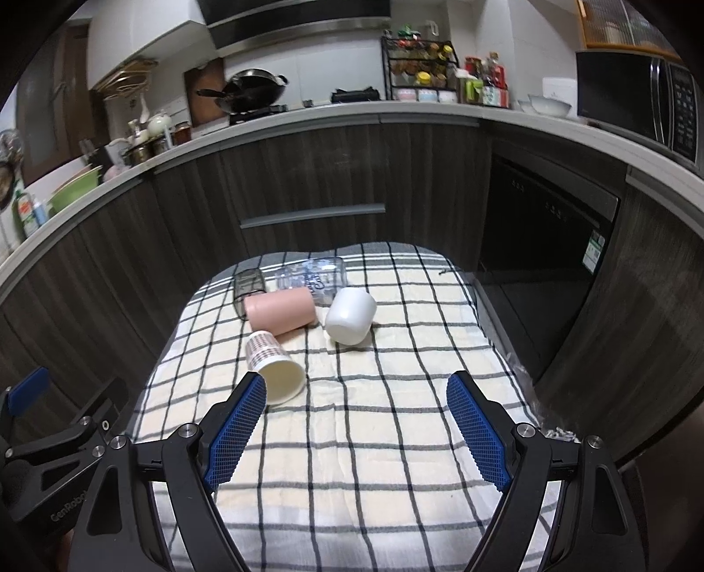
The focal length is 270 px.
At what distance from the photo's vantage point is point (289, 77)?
3.344ft

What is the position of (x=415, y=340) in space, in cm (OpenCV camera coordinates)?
(8.9, 5.6, 39.8)

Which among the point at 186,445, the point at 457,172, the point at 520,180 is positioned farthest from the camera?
the point at 457,172

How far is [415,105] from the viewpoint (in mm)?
694

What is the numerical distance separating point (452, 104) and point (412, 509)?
1021 millimetres

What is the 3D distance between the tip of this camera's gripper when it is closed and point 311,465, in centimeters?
20.7

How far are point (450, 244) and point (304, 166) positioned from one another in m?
0.655

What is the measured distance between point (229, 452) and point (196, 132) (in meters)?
1.734

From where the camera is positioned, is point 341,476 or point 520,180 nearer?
point 341,476

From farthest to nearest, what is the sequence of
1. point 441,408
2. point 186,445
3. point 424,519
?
point 441,408
point 424,519
point 186,445

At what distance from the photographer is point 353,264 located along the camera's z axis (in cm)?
57.2

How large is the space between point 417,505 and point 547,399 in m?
0.593

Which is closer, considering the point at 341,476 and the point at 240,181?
the point at 341,476

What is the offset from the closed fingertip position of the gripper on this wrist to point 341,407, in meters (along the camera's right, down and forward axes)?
(-0.019, 0.096, 0.195)

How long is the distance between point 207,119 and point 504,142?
1493 millimetres

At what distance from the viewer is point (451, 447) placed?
0.266 m

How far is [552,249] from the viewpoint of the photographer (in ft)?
1.782

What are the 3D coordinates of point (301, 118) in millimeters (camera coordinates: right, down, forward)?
(-177, -607, 726)

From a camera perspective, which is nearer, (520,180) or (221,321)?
(221,321)

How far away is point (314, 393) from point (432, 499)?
201mm

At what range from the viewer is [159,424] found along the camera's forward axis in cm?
29.8

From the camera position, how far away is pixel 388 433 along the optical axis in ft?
0.951

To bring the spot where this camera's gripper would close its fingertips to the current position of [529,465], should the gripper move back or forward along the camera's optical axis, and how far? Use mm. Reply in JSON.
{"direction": "back", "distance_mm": 75}

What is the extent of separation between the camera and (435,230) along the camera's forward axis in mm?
1023

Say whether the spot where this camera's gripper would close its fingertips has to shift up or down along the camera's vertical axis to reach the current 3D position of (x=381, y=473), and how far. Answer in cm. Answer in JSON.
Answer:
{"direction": "down", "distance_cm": 15.0}

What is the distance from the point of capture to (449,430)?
0.282 m

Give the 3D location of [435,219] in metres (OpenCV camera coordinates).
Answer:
(0.314, -0.327, 0.992)
